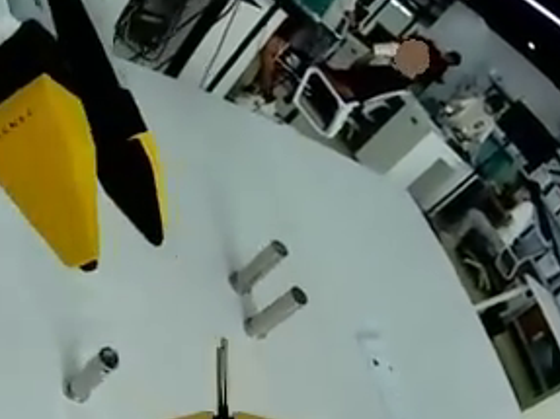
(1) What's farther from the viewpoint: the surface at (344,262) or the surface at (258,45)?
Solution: the surface at (258,45)
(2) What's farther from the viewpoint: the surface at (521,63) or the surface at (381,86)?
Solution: the surface at (521,63)
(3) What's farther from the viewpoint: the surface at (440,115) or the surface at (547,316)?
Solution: the surface at (440,115)
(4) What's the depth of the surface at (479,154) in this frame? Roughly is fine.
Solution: about 13 ft
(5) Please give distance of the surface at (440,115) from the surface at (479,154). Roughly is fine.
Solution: about 3 ft
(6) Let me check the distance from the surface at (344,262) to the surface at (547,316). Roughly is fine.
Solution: about 8 ft
